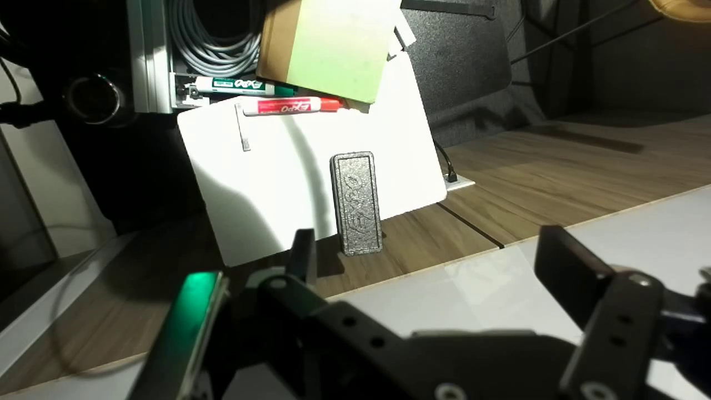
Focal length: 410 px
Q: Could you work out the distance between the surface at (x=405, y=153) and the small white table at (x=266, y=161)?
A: Around 177 millimetres
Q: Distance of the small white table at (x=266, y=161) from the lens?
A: Around 510 millimetres
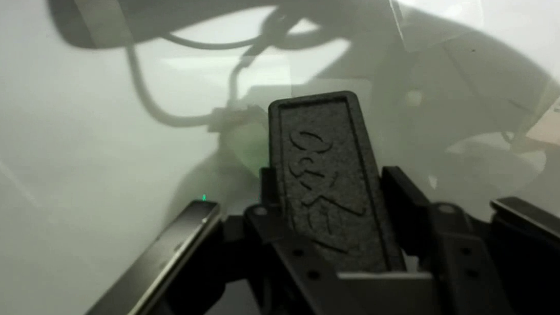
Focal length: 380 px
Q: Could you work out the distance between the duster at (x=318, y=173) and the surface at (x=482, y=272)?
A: Around 88 millimetres
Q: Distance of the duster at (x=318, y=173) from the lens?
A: Around 170 millimetres
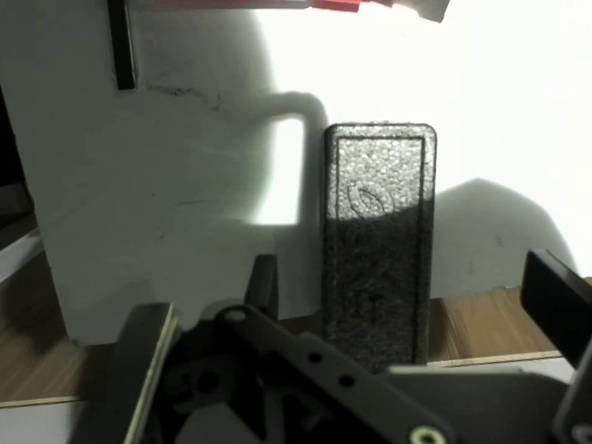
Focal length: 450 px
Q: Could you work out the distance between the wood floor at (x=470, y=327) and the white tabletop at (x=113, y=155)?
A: Around 383 millimetres
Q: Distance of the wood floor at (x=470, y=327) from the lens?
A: Around 465 millimetres
